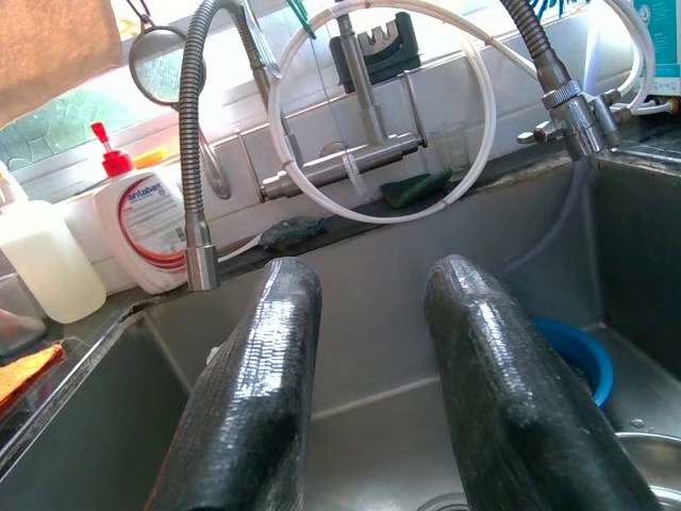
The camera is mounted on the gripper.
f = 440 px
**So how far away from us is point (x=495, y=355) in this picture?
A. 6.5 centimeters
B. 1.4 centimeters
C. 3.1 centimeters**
A.

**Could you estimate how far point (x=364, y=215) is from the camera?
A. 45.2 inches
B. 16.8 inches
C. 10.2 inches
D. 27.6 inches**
B.

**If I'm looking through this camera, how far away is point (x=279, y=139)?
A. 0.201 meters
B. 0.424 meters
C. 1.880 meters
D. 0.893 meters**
B.

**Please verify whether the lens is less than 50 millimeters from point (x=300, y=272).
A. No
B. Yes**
A.

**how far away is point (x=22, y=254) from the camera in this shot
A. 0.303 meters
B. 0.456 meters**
B.

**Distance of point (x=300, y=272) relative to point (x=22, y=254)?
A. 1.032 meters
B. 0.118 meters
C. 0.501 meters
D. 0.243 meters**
C.

